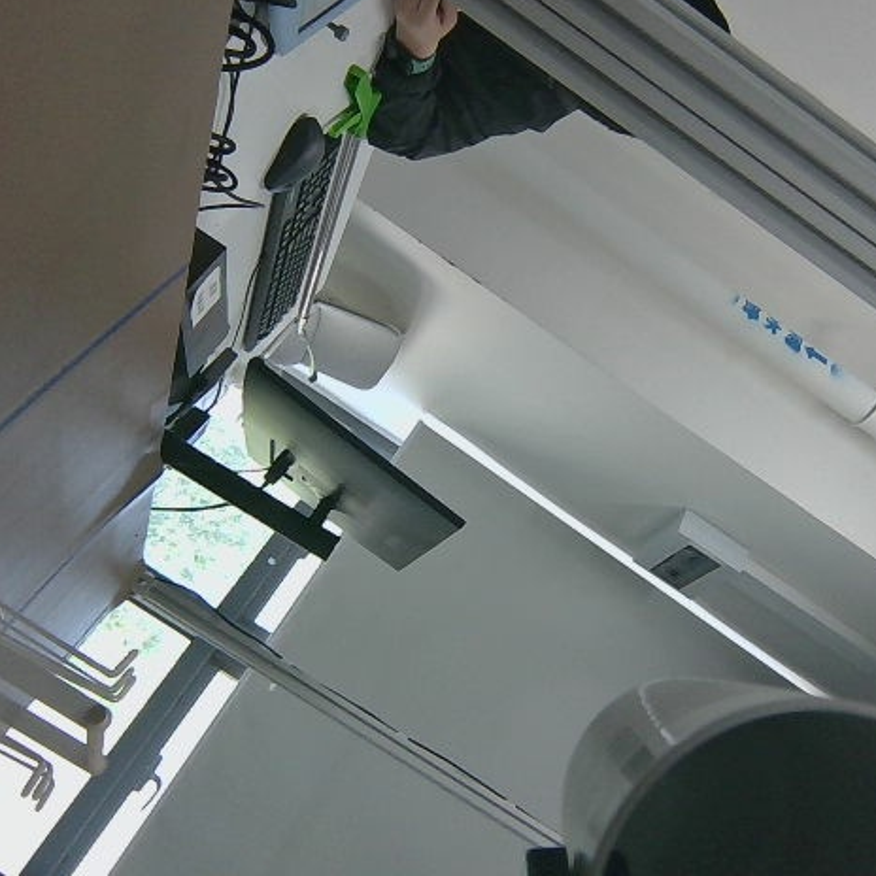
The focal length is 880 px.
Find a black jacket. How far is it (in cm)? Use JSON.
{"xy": [480, 93], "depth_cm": 132.6}
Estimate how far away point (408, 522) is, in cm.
112.8
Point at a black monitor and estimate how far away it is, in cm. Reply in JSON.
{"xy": [384, 508], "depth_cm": 114.6}
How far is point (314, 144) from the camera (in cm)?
109.9
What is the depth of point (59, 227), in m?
0.53
